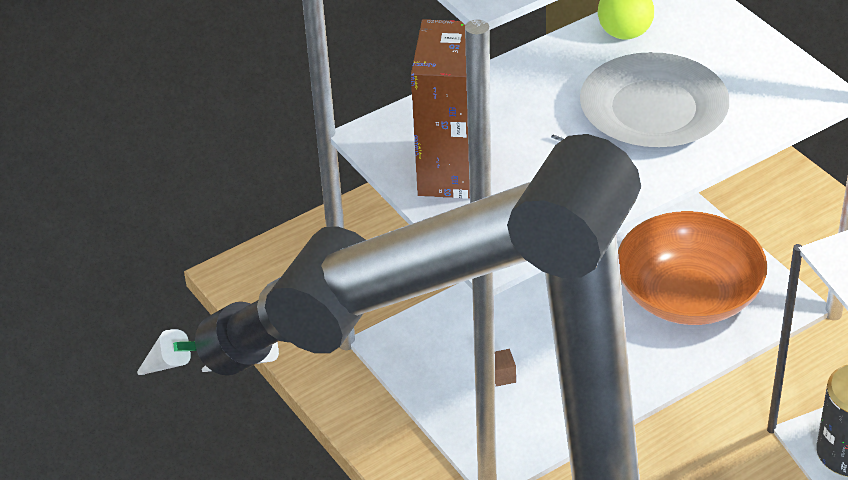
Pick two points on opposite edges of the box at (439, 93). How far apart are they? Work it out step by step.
True span ≈ 17.8 cm
Edge pixels: (437, 20), (442, 196)
Apparent span = √((442 - 437)² + (196 - 20)²) = 176 px
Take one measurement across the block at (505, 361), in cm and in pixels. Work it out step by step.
True span ≈ 4.0 cm
Edge pixels: (505, 349), (505, 384)
Apparent span = 384 - 349 = 35 px
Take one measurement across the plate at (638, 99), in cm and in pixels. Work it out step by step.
True span ≈ 15.6 cm
Edge pixels: (580, 99), (729, 99)
Apparent span = 729 - 580 = 149 px
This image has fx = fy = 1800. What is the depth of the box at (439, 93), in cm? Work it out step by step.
Distance = focal length × true span / apparent span = 1800 × 17.8 / 176 = 182.0 cm
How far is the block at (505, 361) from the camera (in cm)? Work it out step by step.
Distance = focal length × true span / apparent span = 1800 × 4.0 / 35 = 205.7 cm
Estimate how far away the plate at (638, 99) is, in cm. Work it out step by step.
Distance = focal length × true span / apparent span = 1800 × 15.6 / 149 = 188.5 cm
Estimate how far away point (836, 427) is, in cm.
190.6
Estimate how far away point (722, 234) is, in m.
2.18
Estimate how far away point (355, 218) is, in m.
2.28
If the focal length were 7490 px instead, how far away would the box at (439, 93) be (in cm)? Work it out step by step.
Distance = focal length × true span / apparent span = 7490 × 17.8 / 176 = 757.5 cm
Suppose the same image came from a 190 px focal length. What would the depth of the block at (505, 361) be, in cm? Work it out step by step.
Distance = focal length × true span / apparent span = 190 × 4.0 / 35 = 21.7 cm
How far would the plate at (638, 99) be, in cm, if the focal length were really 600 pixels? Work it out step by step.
Distance = focal length × true span / apparent span = 600 × 15.6 / 149 = 62.8 cm
